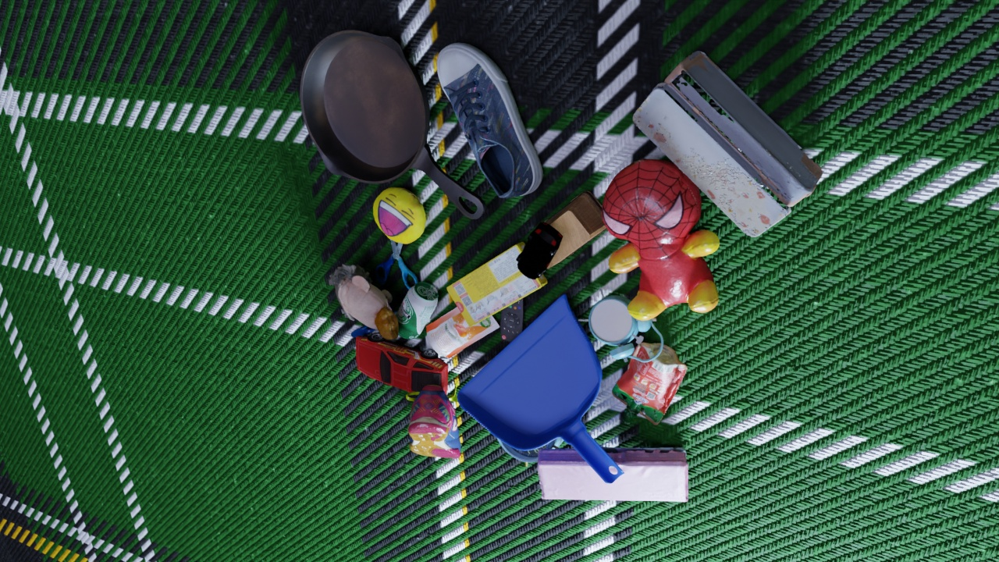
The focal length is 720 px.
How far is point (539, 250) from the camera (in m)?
0.971
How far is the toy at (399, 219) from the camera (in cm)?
114.9
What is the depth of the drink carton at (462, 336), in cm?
119.1
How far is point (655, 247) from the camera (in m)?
0.889
